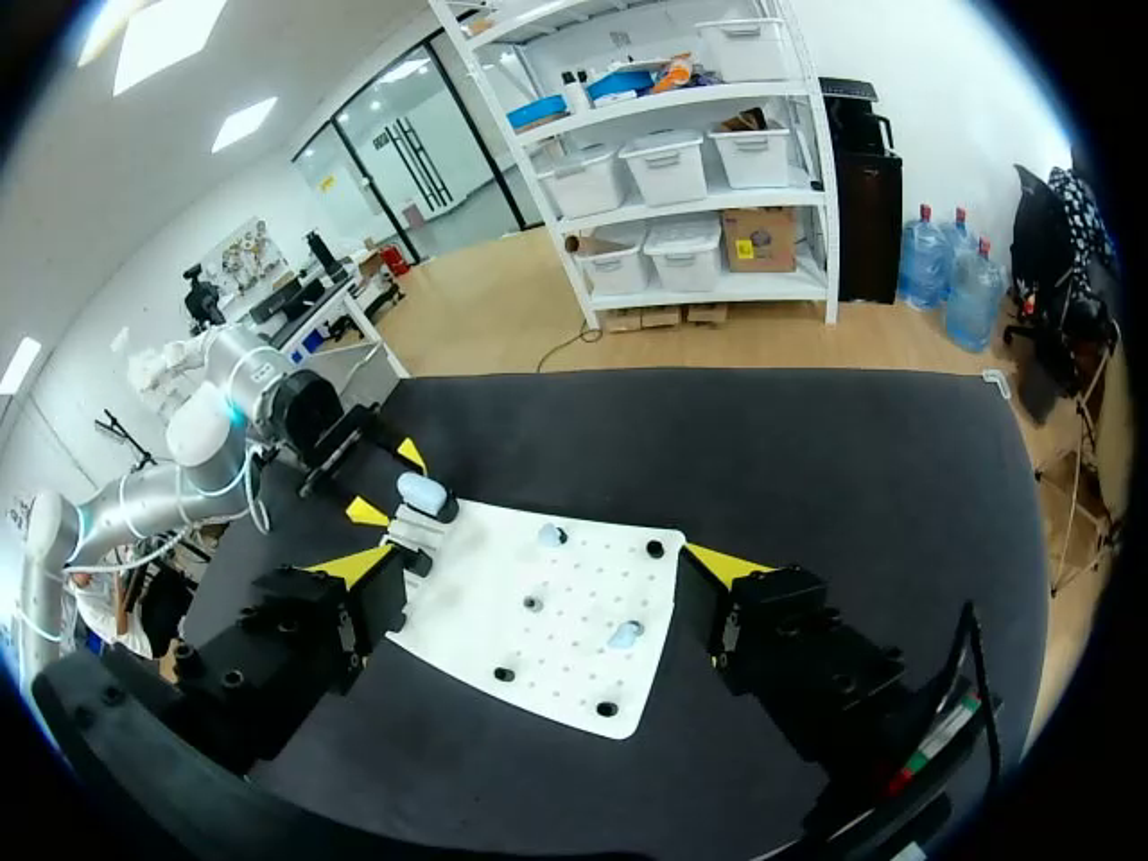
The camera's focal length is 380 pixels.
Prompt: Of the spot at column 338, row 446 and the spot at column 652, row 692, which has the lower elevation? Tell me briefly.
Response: It's the spot at column 652, row 692.

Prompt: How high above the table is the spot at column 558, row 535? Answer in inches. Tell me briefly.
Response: It's 0.6 in up.

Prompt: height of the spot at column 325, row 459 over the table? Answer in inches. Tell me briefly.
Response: It's 4.0 in up.

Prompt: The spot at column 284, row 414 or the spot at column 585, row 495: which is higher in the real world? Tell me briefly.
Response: It's the spot at column 284, row 414.

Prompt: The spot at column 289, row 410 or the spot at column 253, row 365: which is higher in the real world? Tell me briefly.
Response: The spot at column 253, row 365 is higher.

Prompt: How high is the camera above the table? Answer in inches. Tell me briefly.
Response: The camera is at 10.7 in.

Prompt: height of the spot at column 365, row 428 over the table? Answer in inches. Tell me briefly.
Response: Its height is 3.5 in.

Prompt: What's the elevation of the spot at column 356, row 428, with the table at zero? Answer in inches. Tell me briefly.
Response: It's 3.8 in up.

